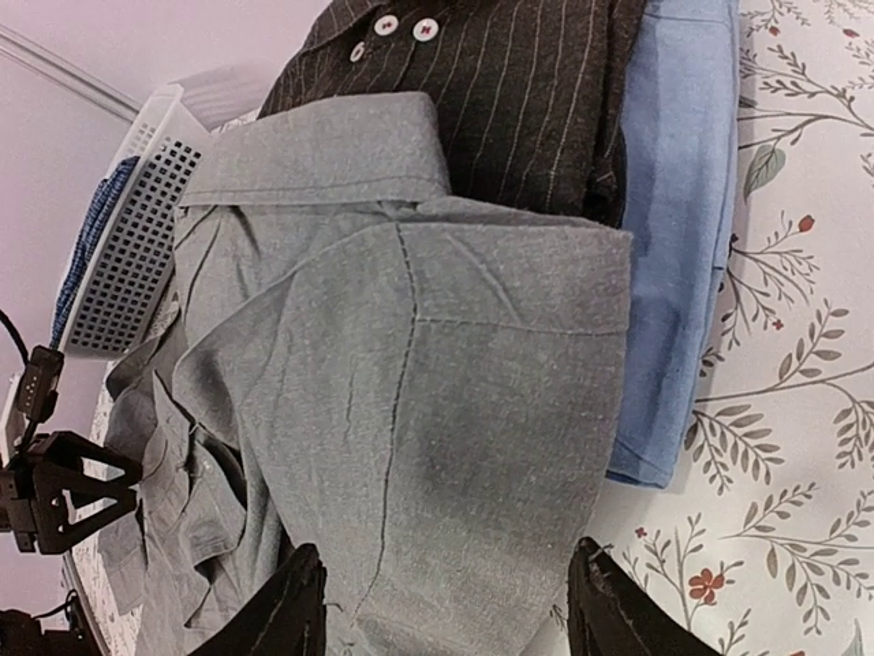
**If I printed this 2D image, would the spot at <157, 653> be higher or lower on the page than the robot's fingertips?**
lower

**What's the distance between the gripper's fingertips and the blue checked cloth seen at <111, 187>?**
~17.7 inches

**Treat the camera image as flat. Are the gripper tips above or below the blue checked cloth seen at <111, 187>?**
below

